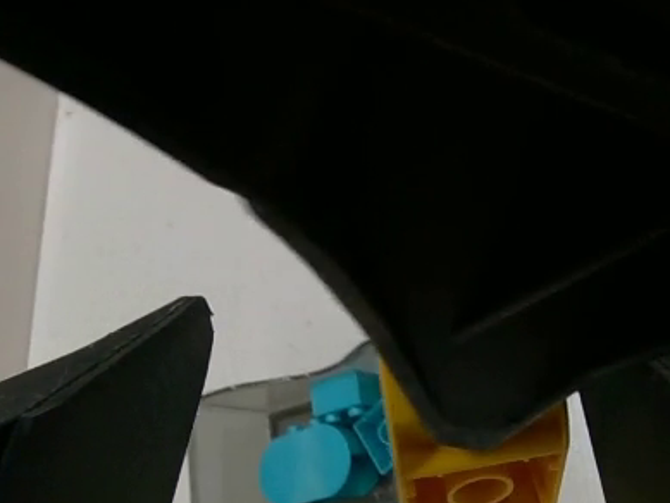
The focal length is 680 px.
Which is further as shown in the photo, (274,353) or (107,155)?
(107,155)

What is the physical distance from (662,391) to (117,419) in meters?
0.083

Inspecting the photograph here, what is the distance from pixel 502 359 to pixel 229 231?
1.387 feet

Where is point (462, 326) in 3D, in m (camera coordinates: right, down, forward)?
(0.017, 0.010, 0.088)

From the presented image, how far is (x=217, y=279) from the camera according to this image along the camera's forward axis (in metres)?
0.496

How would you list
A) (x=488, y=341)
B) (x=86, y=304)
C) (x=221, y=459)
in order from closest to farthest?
(x=488, y=341), (x=221, y=459), (x=86, y=304)

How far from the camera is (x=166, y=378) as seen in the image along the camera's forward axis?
131mm

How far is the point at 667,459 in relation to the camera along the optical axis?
90 mm

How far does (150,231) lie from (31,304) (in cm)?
14.9

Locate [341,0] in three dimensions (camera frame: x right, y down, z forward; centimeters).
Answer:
(0.0, -1.6, 4.4)

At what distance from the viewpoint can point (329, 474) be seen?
36.0cm

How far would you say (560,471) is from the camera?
12.3 centimetres

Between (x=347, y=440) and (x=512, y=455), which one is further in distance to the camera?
(x=347, y=440)

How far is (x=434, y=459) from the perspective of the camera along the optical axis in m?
0.118

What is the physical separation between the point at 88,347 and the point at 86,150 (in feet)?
1.835

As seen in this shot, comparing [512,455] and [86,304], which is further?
[86,304]

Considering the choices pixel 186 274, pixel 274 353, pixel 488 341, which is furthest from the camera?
pixel 186 274

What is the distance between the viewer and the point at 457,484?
12.4 cm

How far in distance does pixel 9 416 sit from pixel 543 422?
0.266 ft

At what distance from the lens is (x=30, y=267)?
2.054 feet

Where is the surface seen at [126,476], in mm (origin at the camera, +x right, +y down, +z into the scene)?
(-33, 36, 114)

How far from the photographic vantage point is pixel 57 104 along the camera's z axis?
687 millimetres

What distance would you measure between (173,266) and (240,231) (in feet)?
0.226
